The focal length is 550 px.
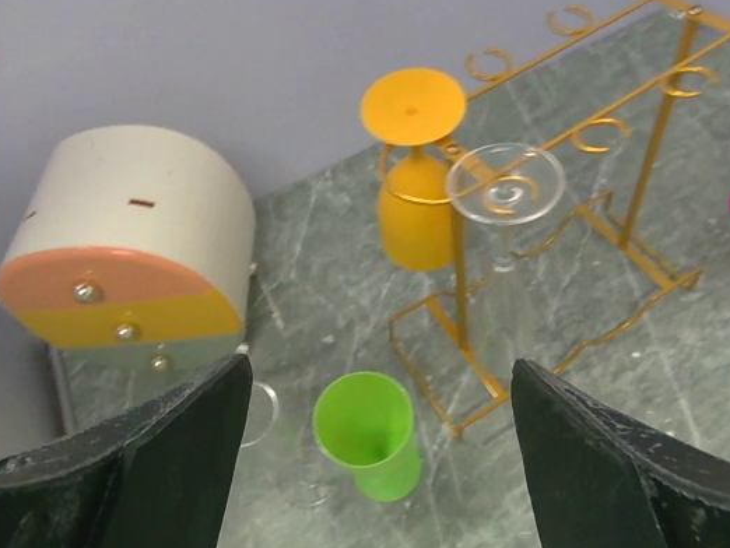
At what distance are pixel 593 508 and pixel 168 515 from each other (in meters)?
0.079

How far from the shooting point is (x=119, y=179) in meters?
0.537

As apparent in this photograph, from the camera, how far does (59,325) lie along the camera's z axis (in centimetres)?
57.9

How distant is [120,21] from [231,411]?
57.4 centimetres

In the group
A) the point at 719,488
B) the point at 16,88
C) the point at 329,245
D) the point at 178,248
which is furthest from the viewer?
the point at 329,245

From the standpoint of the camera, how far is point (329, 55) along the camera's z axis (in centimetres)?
72.0

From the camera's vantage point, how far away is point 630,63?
879 millimetres

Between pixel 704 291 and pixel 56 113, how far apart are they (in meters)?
0.771

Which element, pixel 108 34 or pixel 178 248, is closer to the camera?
pixel 178 248

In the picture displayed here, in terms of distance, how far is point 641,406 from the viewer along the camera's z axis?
1.895 feet

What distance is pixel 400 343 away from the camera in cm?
66.6

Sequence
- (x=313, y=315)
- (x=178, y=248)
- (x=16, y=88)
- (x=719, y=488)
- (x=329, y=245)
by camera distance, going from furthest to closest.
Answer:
(x=329, y=245), (x=313, y=315), (x=16, y=88), (x=178, y=248), (x=719, y=488)

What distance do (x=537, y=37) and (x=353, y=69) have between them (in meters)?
0.324

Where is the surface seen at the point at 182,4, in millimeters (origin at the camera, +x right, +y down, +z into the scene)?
(-192, -284, 594)

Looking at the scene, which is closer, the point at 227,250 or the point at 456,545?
the point at 456,545

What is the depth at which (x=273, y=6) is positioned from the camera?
2.099 feet

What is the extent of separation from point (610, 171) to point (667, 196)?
8.4cm

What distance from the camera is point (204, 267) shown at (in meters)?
0.535

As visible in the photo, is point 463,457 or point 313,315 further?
point 313,315

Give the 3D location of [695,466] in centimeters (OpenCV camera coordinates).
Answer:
(5.0, 2.9, 7.9)

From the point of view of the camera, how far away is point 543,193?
32.1 cm

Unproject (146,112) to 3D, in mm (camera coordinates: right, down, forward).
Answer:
(-258, -190, 661)

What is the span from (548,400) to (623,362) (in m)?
0.554
